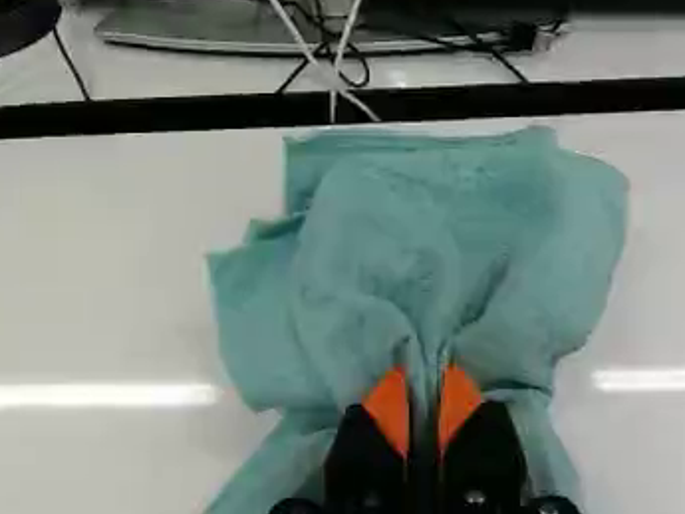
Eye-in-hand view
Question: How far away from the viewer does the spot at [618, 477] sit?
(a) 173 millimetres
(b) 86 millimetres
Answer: a

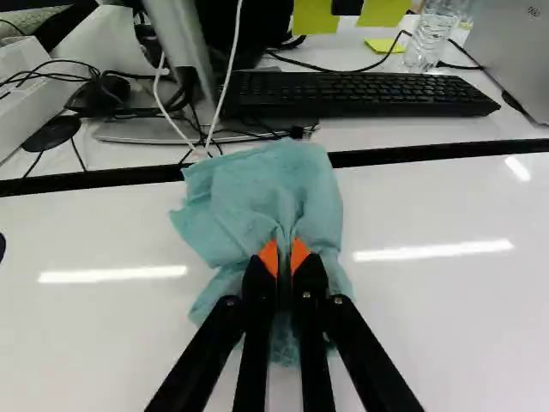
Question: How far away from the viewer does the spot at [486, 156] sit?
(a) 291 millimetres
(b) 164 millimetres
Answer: a

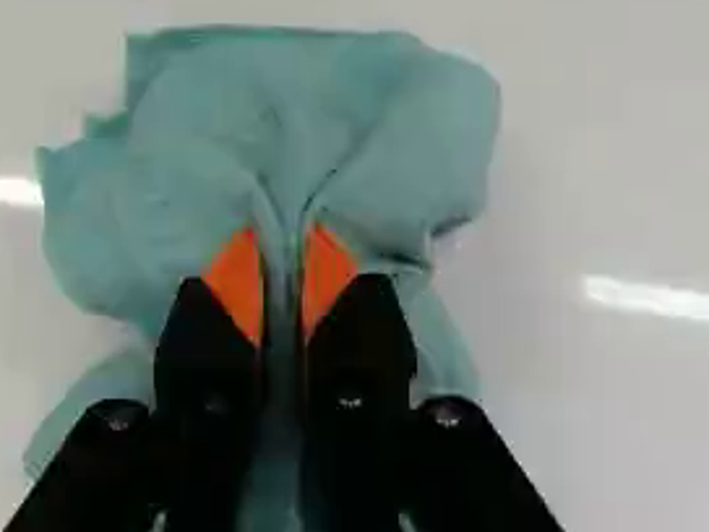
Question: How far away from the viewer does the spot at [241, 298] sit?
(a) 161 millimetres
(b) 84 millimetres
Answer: a

